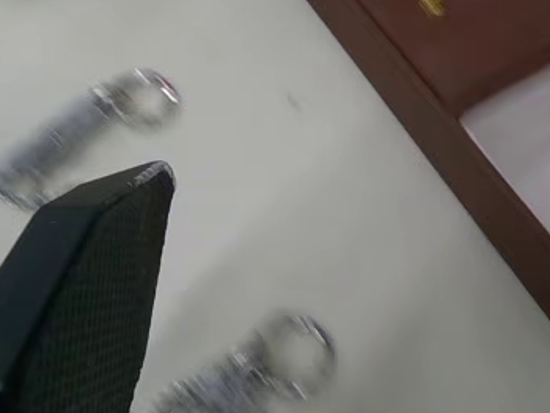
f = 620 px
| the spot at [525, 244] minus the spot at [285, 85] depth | -5.5 centimetres |
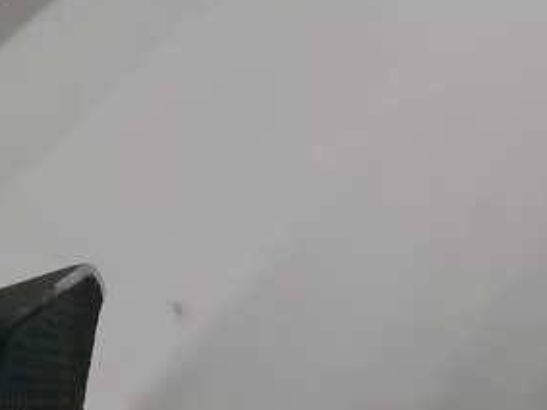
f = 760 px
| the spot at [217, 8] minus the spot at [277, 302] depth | 6.9 centimetres |
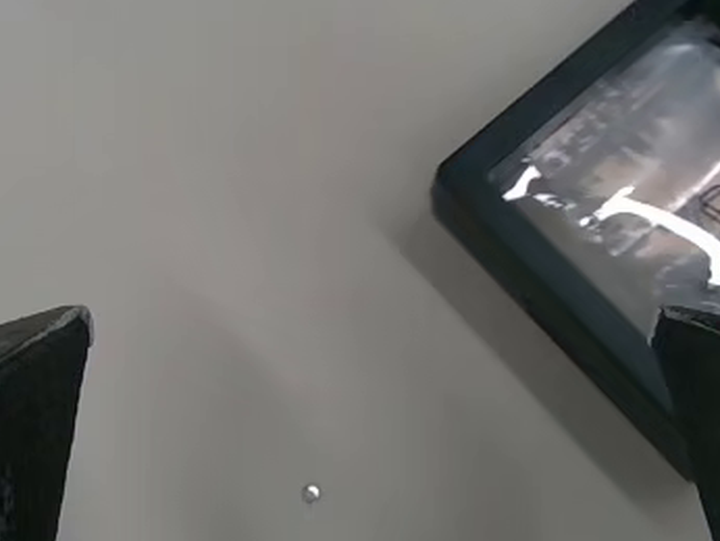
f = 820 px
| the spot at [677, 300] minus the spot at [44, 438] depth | 6.1 centimetres |
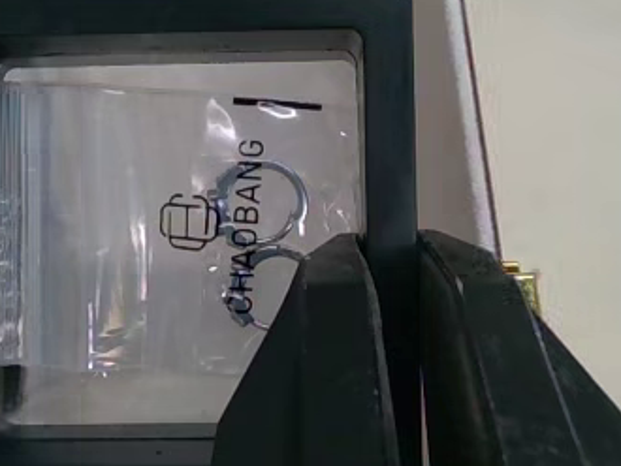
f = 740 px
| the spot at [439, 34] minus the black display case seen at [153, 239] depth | 3.3 centimetres |
